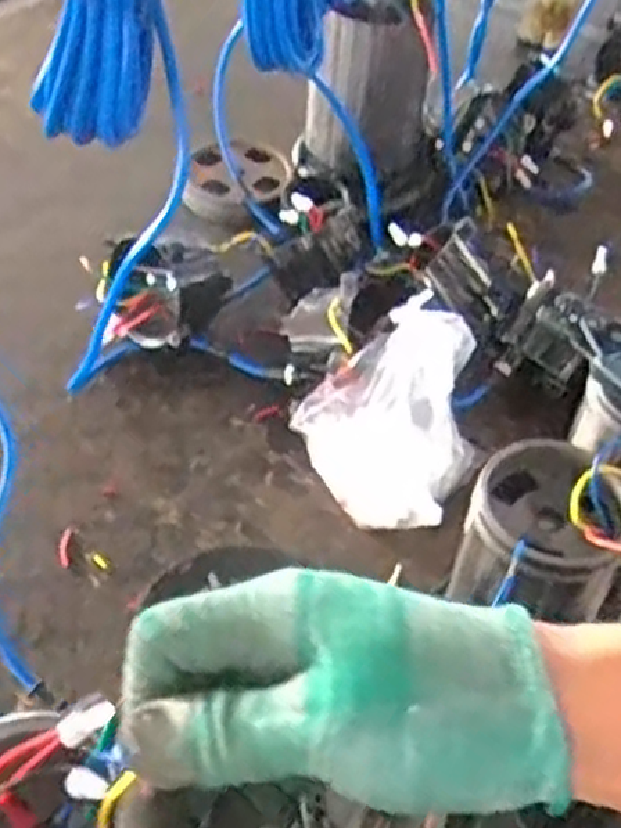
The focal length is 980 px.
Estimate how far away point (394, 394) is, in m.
0.693
